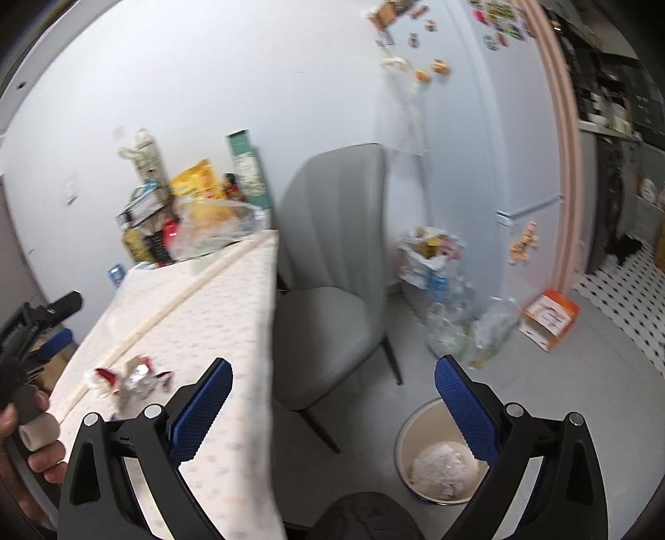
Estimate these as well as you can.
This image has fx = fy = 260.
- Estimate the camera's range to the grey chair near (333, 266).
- 0.881 metres
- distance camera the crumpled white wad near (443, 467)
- 0.496 metres
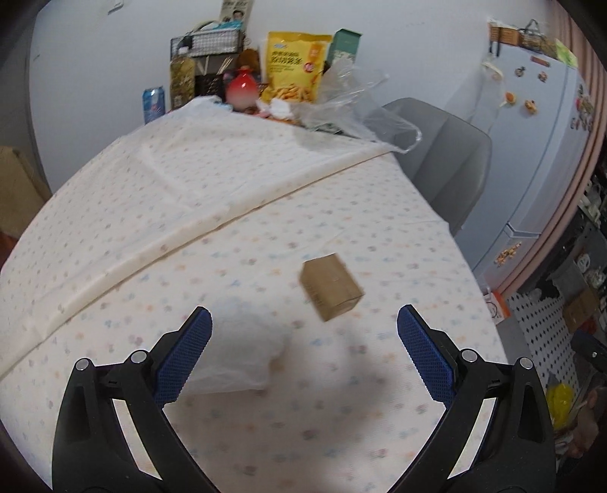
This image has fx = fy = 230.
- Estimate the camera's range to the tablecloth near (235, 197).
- 0.246 metres
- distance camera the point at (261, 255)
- 0.222 metres
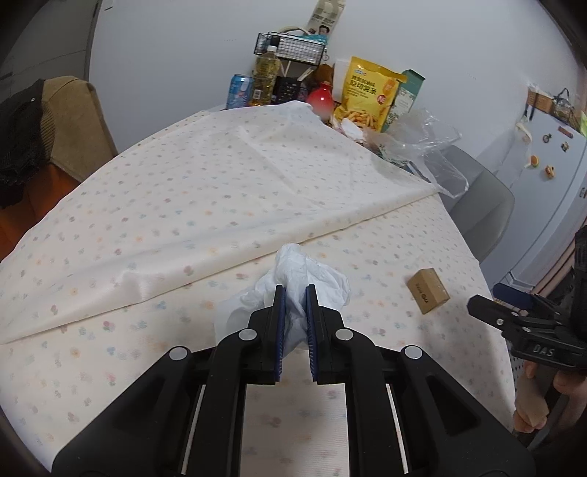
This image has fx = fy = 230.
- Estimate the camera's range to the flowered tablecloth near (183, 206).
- 0.231 metres
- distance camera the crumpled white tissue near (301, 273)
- 0.127 metres
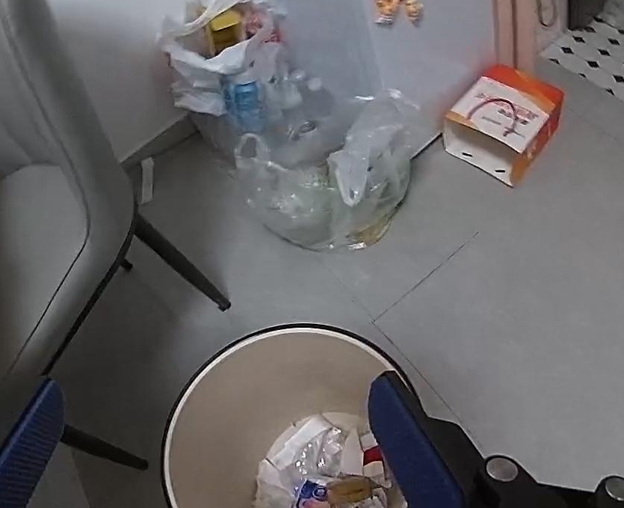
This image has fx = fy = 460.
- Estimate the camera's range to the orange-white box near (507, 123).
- 0.930 metres
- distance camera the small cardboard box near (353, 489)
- 0.528 metres
